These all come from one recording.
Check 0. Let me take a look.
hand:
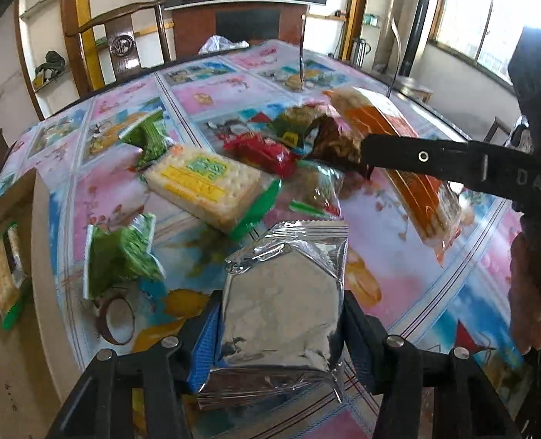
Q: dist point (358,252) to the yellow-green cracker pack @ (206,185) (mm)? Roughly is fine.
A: 113 millimetres
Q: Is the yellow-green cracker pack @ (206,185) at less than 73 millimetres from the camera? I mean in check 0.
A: No
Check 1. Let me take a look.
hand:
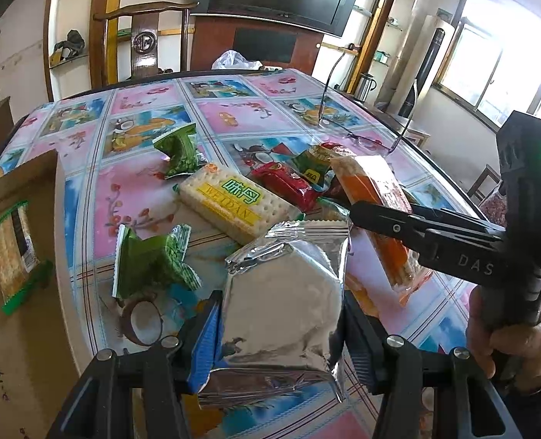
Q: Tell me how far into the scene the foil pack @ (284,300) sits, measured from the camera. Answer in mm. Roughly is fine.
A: 96 millimetres
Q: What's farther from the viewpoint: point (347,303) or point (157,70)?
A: Point (157,70)
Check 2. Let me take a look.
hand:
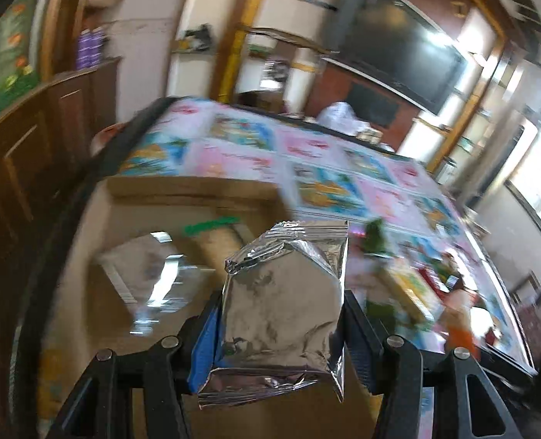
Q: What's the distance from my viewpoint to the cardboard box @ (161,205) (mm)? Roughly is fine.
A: 242 millimetres
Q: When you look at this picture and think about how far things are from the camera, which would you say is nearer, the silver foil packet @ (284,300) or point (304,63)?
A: The silver foil packet @ (284,300)
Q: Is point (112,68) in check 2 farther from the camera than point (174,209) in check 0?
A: Yes
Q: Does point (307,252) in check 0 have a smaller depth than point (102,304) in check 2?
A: Yes
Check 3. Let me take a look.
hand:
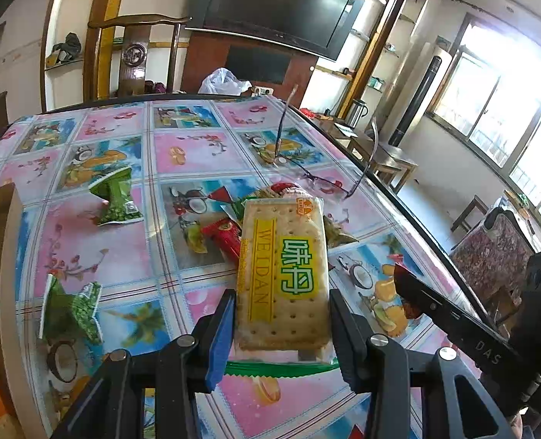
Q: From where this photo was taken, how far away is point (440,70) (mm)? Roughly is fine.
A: 1723 millimetres
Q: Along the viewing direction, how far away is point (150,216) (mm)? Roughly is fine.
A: 224 millimetres
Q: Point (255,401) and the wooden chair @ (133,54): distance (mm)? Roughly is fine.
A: 1154 millimetres
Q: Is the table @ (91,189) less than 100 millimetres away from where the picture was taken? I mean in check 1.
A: No
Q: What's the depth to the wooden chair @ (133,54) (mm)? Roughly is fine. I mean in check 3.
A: 693 millimetres
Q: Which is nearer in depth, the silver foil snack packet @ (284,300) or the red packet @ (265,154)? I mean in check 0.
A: The silver foil snack packet
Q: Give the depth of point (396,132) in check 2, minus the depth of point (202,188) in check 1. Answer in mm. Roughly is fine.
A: 1586 millimetres
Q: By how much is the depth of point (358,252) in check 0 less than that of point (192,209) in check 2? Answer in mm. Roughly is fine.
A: 99 millimetres
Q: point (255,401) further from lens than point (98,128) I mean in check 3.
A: No
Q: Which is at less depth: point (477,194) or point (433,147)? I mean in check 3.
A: Point (477,194)
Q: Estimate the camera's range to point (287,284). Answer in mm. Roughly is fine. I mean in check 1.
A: 101 millimetres
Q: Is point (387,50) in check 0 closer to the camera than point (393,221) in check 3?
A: No
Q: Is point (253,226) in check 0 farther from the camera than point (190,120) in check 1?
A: No
